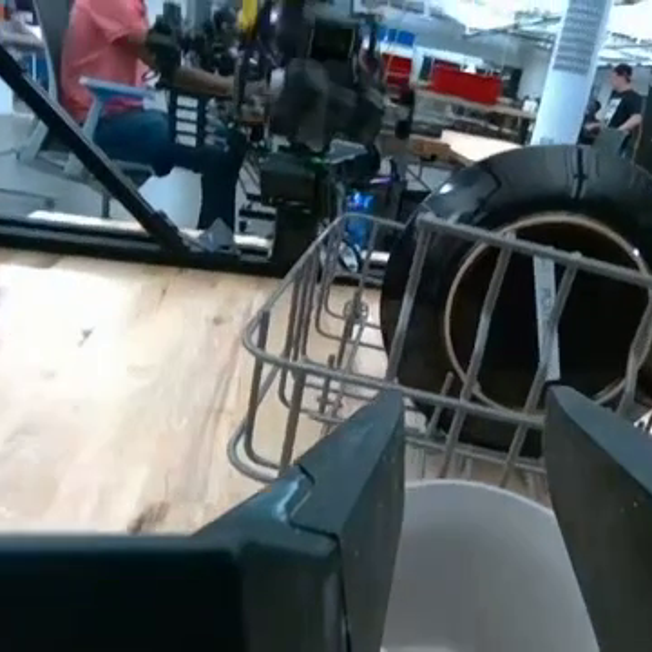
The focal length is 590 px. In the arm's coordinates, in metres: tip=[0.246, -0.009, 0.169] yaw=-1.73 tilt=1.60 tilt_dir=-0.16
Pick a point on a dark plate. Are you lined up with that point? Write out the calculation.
Dark plate: at (580, 201)
Spot straight below the gripper: below the picture
Offset right in the picture ~ 0.093 m
Offset up in the picture ~ 0.283 m
Picture right, in the arm's axes = (cos(yaw), sin(yaw)) = (cos(-1.73), sin(-1.73)) = (-0.159, -0.987)
Picture up, in the arm's axes = (-sin(yaw), cos(yaw)) = (0.987, -0.159)
Move = offset right * picture right + offset up * picture up = 0.093 * (-0.159, -0.987) + 0.283 * (0.987, -0.159) = (0.265, -0.137) m
New position = tip + move = (0.246, -0.009) + (0.265, -0.137) = (0.511, -0.146) m
Length of the move = sqrt(0.265**2 + (-0.137)**2) = 0.298 m
Lined up (within 0.02 m)? 0.298 >= 0.02, so no
